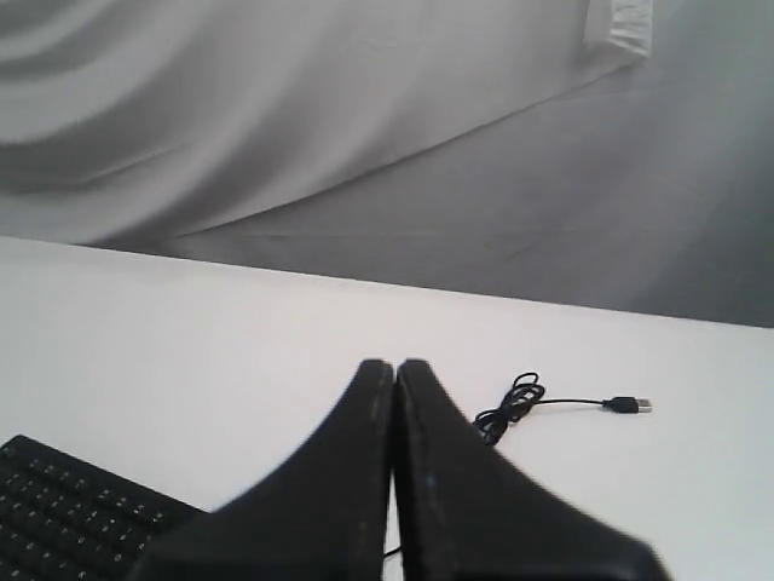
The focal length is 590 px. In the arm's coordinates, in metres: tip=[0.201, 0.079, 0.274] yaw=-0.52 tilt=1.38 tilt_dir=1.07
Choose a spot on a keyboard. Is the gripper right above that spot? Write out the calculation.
Keyboard: pixel (74, 513)
Going straight down, the gripper lands: below the picture
Gap right in the picture ≈ -0.257 m
Gap up in the picture ≈ 0.205 m
Picture right, in the arm's axes = (cos(yaw), sin(yaw)) = (cos(-0.52), sin(-0.52)) = (0.868, -0.497)
Picture up, in the arm's axes = (-sin(yaw), cos(yaw)) = (0.497, 0.868)
Move = gap right × picture right + gap up × picture up = -0.257 × (0.868, -0.497) + 0.205 × (0.497, 0.868) = (-0.121, 0.306) m
Goal = tip + move = (0.201, 0.079) + (-0.121, 0.306) = (0.080, 0.385) m
Length of the move = √((-0.121)² + 0.306²) = 0.329 m
Lined up (within 0.02 m)? 0.329 ≥ 0.02, so no
